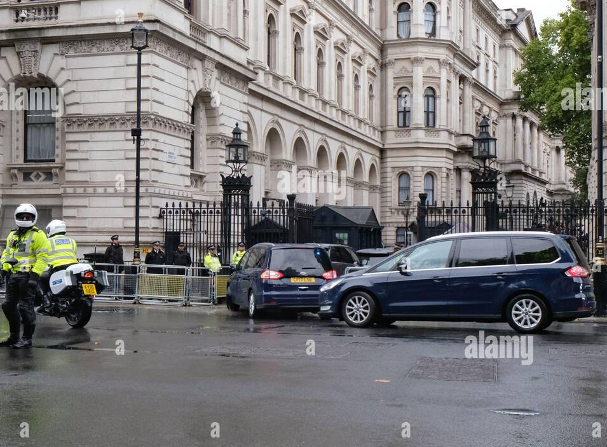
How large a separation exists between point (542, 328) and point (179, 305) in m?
10.6

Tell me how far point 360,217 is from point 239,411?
1014 inches

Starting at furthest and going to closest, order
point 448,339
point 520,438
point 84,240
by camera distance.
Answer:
point 84,240, point 448,339, point 520,438

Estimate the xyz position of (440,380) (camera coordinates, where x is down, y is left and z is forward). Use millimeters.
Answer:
(1681, -1464, 10008)

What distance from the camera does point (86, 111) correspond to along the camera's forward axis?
2974 cm

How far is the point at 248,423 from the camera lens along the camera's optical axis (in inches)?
295

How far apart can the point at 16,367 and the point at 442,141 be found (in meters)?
56.4

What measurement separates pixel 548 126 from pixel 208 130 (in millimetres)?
28529

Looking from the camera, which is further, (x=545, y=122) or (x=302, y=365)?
(x=545, y=122)

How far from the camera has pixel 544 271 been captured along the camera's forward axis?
15.4m

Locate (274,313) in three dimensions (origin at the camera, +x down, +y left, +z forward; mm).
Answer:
(1995, 651, 20828)

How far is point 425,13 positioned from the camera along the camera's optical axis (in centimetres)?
6539

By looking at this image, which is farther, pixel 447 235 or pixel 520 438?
pixel 447 235

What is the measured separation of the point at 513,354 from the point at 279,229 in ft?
47.8

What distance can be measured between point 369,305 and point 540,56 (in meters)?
47.1

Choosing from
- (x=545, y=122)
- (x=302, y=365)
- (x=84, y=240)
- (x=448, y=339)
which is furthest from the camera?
(x=545, y=122)

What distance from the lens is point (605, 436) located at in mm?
7191

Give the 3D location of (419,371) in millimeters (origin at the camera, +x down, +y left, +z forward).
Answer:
(1691, -1329, 10673)

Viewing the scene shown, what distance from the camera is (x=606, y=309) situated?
20389 mm

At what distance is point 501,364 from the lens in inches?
448

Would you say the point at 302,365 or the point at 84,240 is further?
the point at 84,240

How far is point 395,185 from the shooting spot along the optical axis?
210 ft

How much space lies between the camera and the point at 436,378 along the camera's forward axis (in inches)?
399
